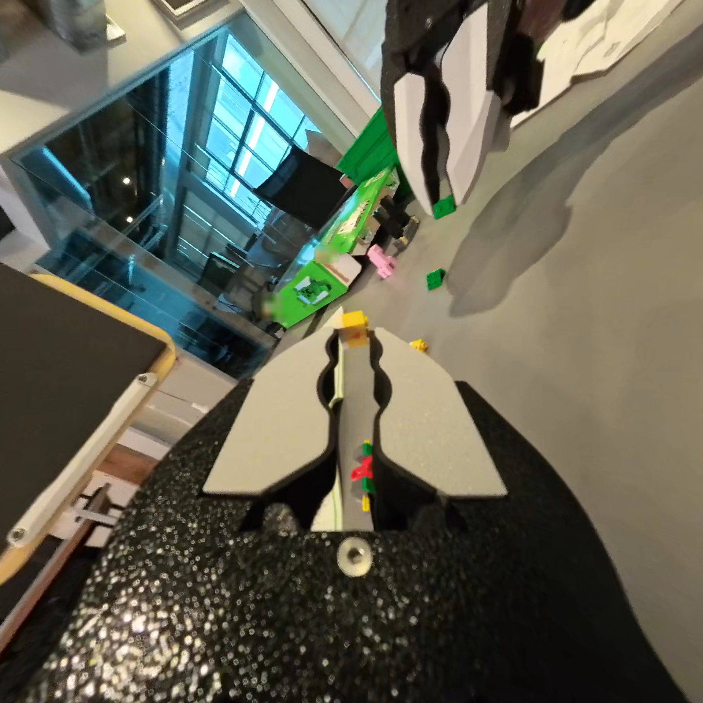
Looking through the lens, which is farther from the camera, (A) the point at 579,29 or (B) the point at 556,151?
(A) the point at 579,29

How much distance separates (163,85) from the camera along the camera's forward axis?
3.441 m

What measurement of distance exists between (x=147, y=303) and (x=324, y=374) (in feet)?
14.199

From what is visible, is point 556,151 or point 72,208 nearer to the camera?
point 556,151

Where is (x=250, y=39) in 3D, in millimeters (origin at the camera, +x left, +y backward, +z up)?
(1151, -3352, 3544)

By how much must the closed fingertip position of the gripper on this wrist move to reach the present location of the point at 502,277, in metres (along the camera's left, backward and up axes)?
(-0.113, -0.076, 0.046)

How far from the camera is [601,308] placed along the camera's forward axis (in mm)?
149

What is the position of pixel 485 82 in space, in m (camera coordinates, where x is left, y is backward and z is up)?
(-0.073, -0.160, 0.146)

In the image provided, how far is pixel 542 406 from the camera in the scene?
0.144 meters

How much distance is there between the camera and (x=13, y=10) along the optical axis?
2.078m

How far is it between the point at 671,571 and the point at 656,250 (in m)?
0.139

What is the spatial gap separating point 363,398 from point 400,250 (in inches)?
9.51

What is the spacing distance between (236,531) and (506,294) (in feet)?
0.697

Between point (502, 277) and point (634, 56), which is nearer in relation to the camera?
point (502, 277)

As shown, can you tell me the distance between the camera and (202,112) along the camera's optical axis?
14.734 ft

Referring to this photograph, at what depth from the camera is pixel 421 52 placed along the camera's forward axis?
7.44 inches

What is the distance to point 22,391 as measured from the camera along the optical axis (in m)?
0.358

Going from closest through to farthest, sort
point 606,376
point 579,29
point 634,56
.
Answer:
point 606,376, point 634,56, point 579,29

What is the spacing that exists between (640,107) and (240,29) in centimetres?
483.7

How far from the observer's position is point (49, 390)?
366 millimetres

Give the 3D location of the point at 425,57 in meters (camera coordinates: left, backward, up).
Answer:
(-0.048, -0.193, 0.192)

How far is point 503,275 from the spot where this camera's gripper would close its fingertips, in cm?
14.4

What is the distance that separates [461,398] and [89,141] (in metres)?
5.106

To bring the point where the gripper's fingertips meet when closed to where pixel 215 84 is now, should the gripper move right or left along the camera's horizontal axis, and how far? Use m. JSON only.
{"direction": "left", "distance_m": 1.953}

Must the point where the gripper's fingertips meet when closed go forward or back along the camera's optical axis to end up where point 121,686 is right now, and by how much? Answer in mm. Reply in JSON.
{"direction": "back", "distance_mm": 107}

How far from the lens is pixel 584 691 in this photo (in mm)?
37

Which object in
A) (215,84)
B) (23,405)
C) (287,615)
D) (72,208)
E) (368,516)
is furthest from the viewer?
(215,84)
